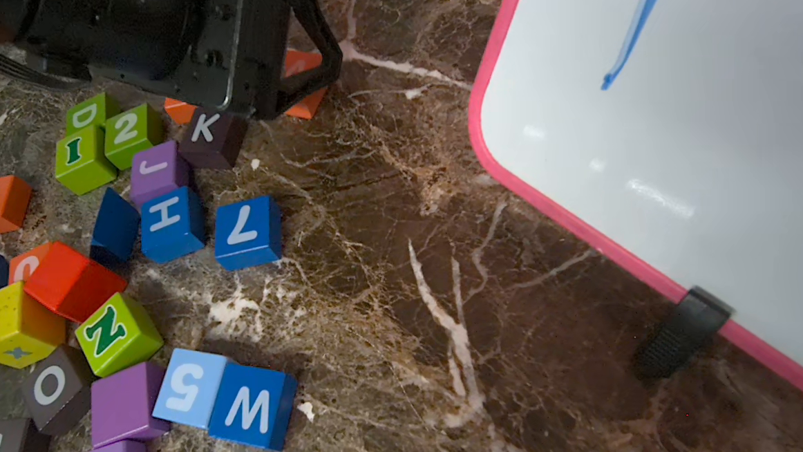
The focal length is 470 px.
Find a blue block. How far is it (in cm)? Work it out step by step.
Position in the image: (250, 245)
Opposite edges: (216, 240), (280, 226)
Size in pixels = √((280 - 216)² + (240 - 226)²) = 66 px
Physical size ≈ 3.3 cm
Depth = focal length × physical size / size in pixels = 470 × 3.3 / 66 = 23.5 cm
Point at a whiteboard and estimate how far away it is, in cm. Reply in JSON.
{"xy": [784, 3], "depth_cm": 11.7}
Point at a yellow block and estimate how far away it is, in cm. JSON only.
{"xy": [15, 328], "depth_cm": 22.8}
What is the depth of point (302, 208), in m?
0.247
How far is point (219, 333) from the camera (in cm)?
23.2
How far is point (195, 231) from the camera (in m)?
0.247
